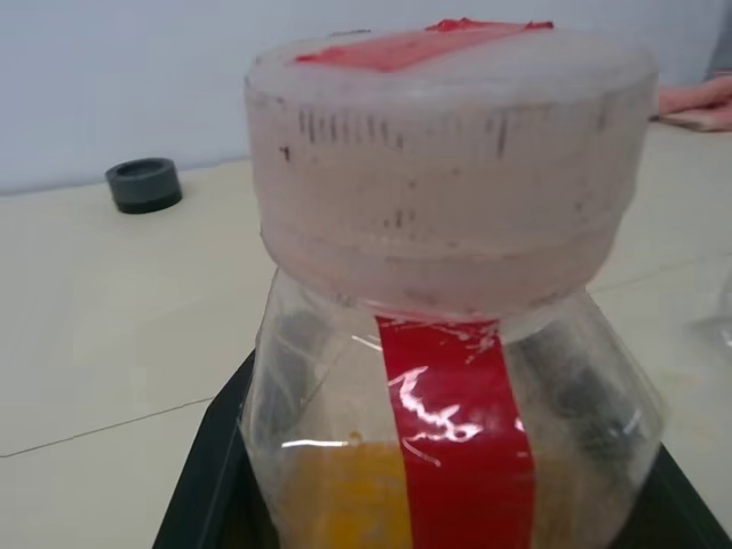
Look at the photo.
Which is closer: point (120, 169), point (320, 488)?

point (320, 488)

Does point (63, 459) or point (236, 391) sit farther from the camera?

point (63, 459)

how far away is point (382, 458) from the camera in this shot
(Unit: inches)

2.7 inches

Estimate the distance from the camera to point (378, 482). (Unit: inches)

2.7 inches

